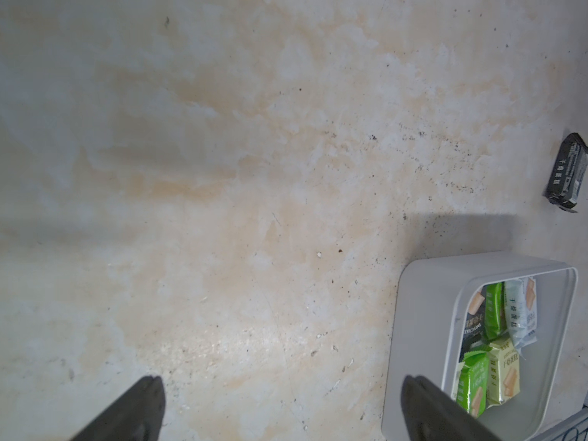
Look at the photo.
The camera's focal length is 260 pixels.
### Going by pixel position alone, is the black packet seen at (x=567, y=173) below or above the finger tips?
Above

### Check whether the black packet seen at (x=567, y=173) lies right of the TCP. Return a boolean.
True

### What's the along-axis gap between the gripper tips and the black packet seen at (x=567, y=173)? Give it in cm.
23.4

